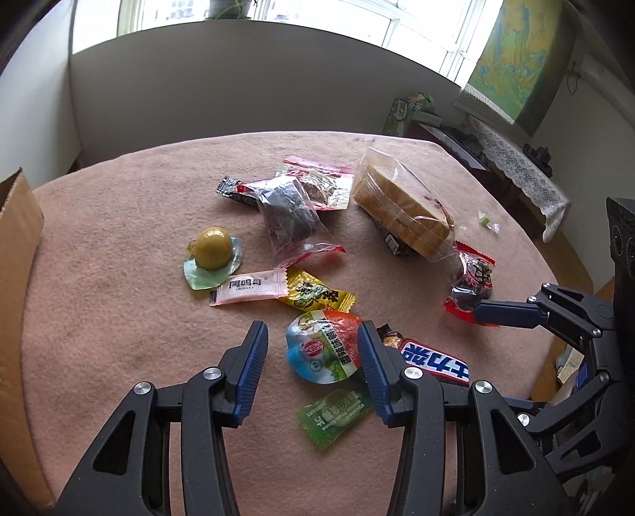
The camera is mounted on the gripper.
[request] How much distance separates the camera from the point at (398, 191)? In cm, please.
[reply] Somewhere near 16.1 cm.
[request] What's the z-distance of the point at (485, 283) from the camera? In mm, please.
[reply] Depth: 161 mm.
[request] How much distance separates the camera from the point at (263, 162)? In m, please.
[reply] Roughly 0.241 m.
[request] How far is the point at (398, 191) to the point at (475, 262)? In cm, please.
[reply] Approximately 9.7 cm.
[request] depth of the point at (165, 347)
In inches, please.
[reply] 4.5 in.
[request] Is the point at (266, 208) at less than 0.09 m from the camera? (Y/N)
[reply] N
